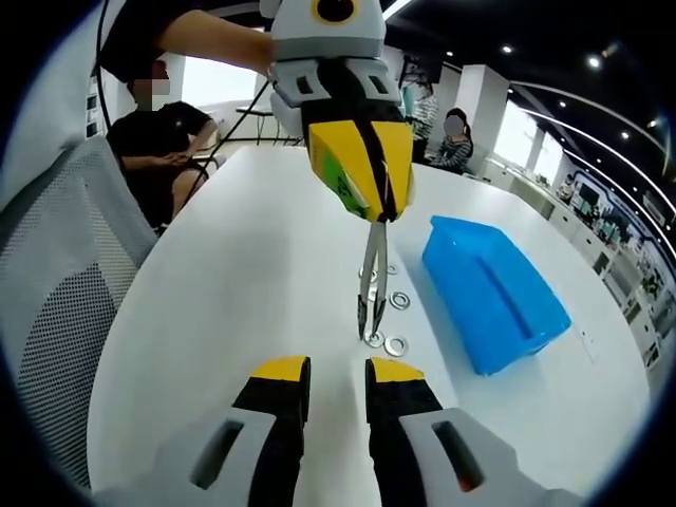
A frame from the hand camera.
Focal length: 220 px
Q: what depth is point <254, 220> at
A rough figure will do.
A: approx. 0.26 metres
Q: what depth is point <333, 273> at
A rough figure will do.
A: approx. 0.21 metres
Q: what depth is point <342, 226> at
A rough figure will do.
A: approx. 0.28 metres
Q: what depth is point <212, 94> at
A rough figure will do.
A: approx. 2.88 metres
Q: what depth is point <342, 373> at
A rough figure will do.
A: approx. 0.13 metres
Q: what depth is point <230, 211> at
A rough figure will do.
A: approx. 0.26 metres
